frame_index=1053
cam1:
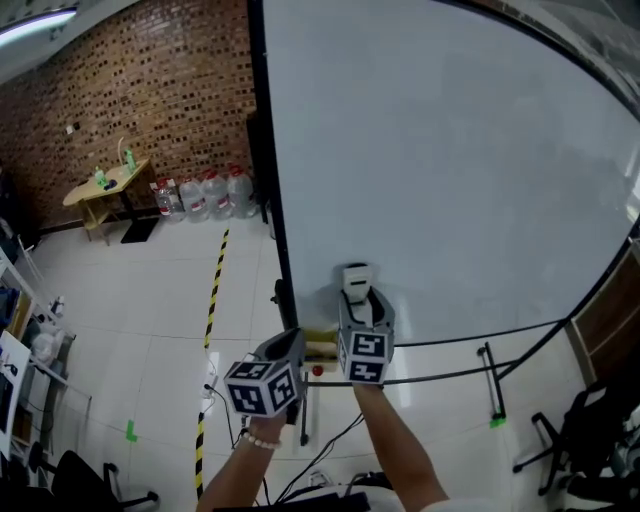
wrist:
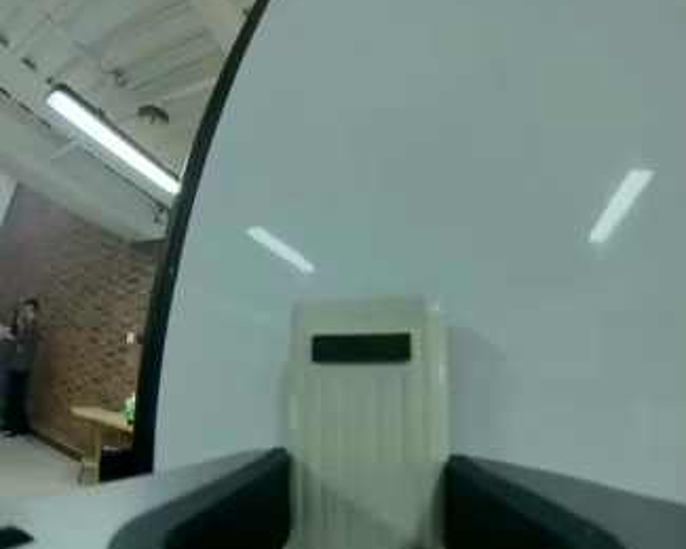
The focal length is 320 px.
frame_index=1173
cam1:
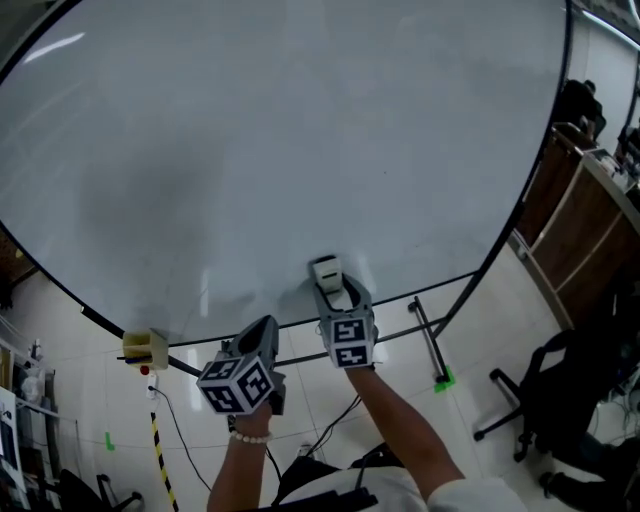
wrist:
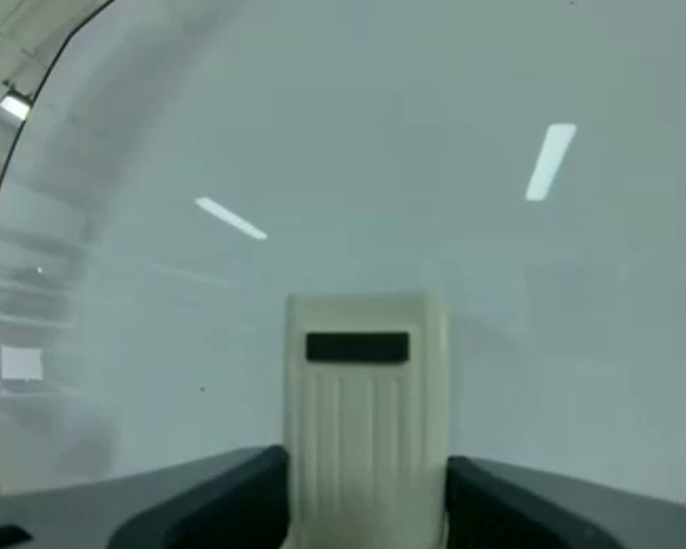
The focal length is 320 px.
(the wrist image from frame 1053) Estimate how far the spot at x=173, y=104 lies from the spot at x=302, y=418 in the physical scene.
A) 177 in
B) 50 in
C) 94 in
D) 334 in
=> C
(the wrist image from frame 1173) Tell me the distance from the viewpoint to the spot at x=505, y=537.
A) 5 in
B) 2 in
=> B
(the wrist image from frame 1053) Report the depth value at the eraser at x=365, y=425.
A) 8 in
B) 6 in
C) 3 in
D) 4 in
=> D
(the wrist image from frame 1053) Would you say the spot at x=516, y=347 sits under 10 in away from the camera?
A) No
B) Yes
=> B
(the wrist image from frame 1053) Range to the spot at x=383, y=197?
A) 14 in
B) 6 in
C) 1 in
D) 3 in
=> B
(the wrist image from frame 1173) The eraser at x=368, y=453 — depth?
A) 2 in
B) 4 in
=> B
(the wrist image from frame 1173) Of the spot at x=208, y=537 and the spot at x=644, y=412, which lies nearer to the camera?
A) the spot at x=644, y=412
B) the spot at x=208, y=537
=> B
